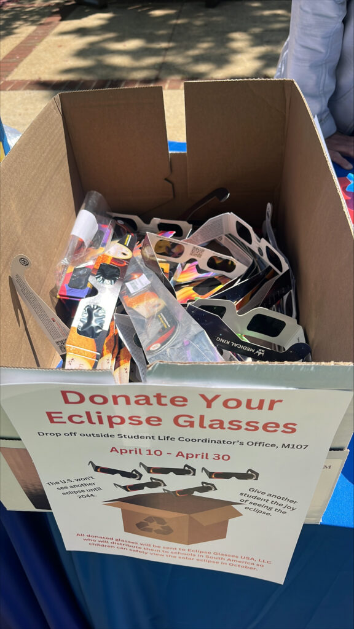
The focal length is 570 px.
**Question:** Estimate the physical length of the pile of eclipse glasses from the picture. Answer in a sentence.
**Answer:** Measured end to end, the pile of eclipse glasses is approximately 31.0 cm.

